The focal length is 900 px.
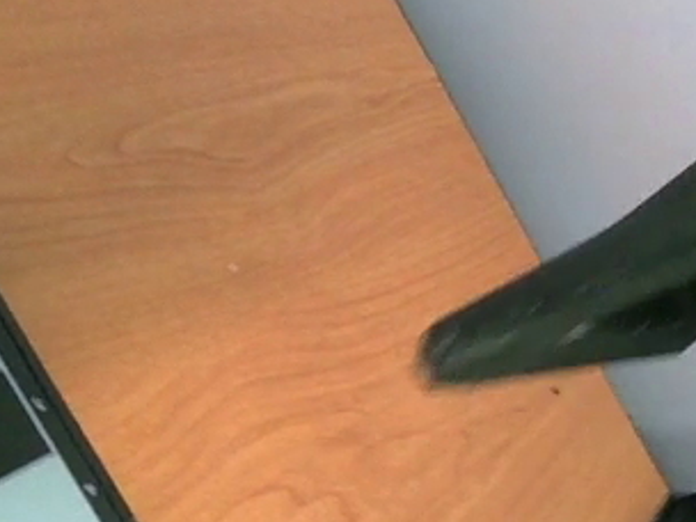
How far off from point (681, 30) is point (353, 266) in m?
0.30

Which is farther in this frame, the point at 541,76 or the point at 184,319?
the point at 541,76

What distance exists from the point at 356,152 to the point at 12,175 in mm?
215

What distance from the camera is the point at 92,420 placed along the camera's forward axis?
31.4 centimetres

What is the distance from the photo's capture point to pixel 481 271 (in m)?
0.55

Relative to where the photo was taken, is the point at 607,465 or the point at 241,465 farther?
the point at 607,465

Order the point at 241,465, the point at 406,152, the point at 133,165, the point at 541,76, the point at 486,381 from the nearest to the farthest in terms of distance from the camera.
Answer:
the point at 486,381 → the point at 241,465 → the point at 133,165 → the point at 406,152 → the point at 541,76

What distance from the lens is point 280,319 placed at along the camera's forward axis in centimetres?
40.5

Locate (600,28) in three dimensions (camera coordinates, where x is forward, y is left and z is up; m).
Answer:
(0.633, -0.175, 0.159)

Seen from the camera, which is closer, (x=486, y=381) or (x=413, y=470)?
(x=486, y=381)

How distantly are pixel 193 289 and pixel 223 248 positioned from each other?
1.20 inches

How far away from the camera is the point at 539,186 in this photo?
68.2 centimetres

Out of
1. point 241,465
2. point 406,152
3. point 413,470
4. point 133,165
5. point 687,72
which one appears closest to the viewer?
point 241,465

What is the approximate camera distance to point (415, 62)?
610 millimetres

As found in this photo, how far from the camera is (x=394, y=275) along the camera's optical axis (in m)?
0.48

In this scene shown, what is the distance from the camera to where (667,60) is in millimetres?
613

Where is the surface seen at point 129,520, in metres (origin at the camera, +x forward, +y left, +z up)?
(0.288, 0.072, -0.085)

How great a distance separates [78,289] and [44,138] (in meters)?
0.07

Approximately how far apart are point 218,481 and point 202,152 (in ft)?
0.51

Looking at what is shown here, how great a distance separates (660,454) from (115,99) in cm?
49.1

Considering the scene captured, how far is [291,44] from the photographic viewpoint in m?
0.51

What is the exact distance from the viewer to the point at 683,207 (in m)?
0.13

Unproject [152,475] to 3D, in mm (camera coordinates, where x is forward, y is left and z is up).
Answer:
(320, 71, -77)
